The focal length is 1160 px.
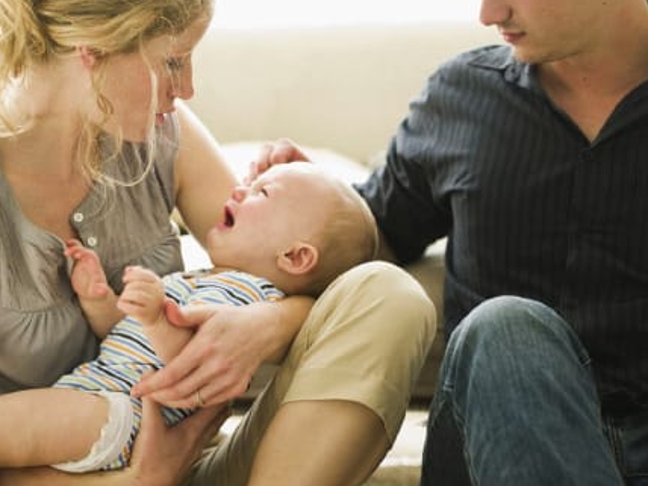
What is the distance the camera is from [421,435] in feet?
7.72

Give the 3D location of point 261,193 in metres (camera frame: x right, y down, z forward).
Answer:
(-0.09, -0.07, 1.59)

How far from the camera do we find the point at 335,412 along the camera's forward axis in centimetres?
134

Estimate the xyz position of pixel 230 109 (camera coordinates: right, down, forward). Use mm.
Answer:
(-220, -315, 2745)

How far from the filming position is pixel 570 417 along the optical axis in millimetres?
1241

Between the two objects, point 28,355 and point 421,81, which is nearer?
point 28,355

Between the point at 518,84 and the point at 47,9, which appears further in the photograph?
the point at 518,84

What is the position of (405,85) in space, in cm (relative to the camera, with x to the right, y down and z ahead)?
(19, -37, 274)

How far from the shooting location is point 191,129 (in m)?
1.66

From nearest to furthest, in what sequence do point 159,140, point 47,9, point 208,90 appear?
point 47,9
point 159,140
point 208,90

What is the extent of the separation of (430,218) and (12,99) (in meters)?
0.70

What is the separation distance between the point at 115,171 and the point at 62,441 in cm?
38

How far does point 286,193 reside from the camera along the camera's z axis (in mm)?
1559

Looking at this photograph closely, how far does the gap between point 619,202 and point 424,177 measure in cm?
31

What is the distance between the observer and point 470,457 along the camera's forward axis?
129cm

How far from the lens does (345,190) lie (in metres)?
1.60

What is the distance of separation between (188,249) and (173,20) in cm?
84

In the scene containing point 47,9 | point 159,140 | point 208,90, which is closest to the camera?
point 47,9

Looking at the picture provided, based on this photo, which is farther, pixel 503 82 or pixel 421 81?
pixel 421 81

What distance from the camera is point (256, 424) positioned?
1461 millimetres

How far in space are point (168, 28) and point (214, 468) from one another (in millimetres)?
560

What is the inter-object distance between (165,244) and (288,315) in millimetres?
234

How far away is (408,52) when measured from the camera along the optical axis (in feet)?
9.00
